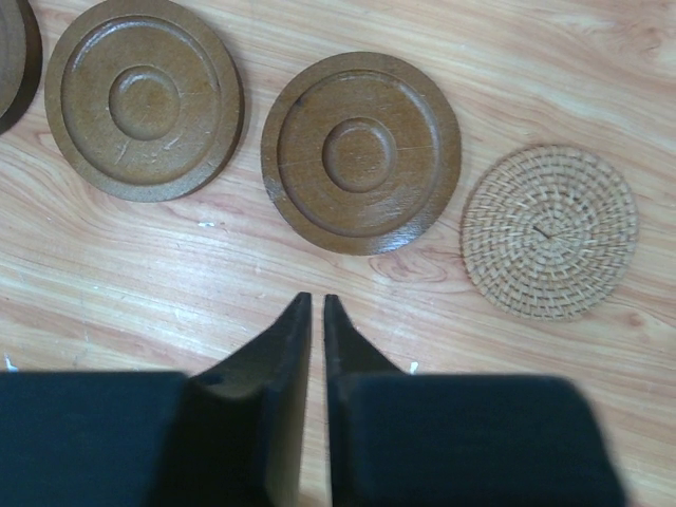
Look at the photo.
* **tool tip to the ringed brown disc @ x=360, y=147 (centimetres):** 11.2
